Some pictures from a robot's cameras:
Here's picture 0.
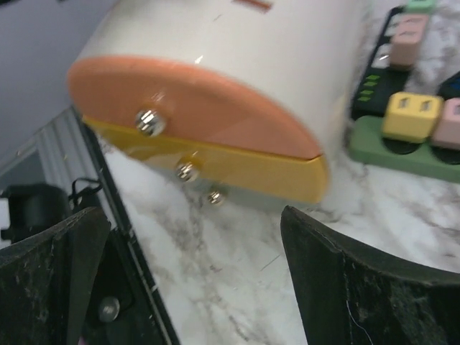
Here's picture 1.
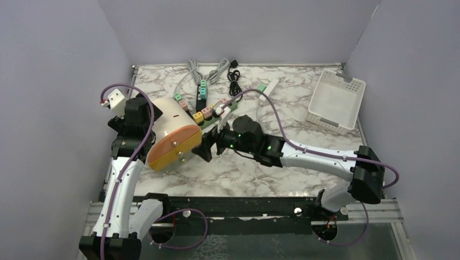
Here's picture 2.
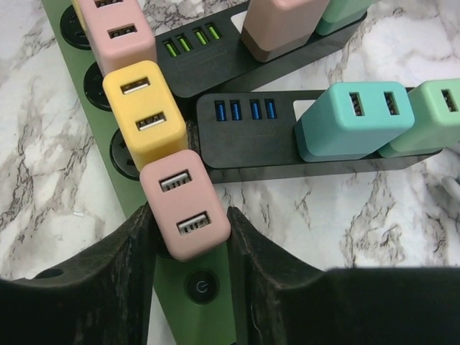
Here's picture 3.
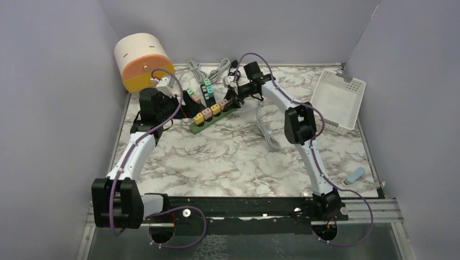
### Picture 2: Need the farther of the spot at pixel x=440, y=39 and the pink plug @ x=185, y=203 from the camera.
The spot at pixel x=440, y=39, by depth.

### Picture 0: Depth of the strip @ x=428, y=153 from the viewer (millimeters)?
Approximately 334 millimeters.

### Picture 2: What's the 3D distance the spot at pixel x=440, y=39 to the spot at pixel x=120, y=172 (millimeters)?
roughly 290 millimeters

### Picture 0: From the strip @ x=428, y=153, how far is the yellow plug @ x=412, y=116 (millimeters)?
~55 millimeters

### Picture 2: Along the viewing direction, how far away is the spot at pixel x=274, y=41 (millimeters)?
Maybe 187 millimeters.

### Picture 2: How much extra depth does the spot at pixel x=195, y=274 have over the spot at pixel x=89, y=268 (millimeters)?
Approximately 78 millimeters.

